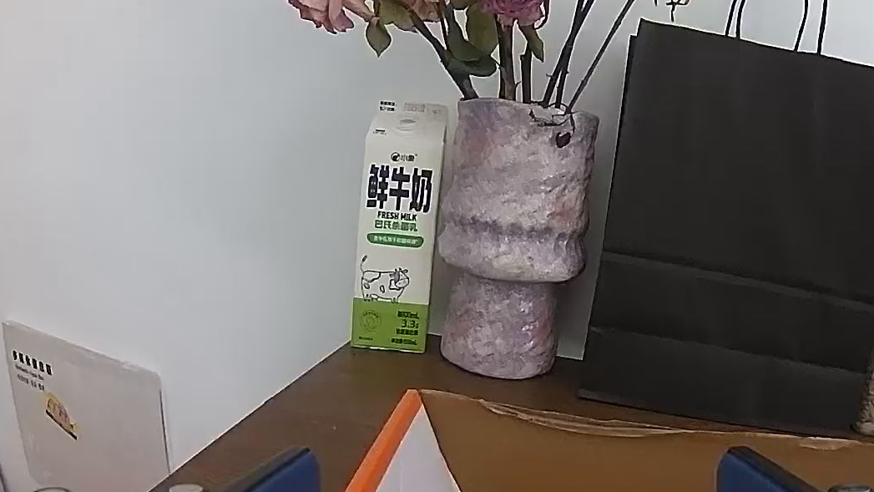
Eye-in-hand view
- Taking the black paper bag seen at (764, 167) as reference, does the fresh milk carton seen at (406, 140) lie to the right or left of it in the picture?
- Left
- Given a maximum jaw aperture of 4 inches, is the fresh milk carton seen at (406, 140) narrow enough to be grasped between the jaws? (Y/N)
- Y
